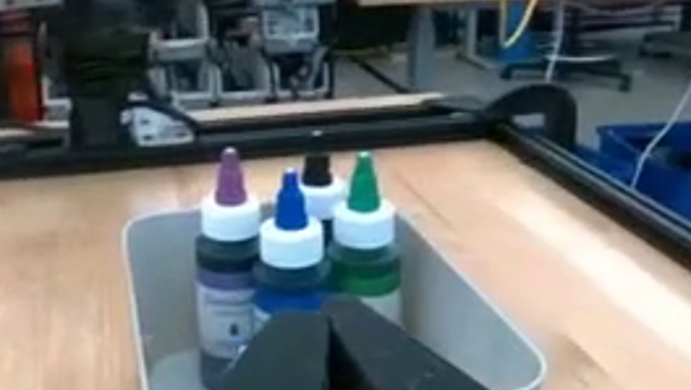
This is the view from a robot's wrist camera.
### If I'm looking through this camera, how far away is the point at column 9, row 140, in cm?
about 74.4 cm

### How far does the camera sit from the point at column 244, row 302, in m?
about 0.393 m

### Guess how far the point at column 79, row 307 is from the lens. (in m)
about 0.497 m

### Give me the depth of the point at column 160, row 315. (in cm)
about 42.9 cm

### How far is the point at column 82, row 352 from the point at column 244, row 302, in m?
about 0.117 m

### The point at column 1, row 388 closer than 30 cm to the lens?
no

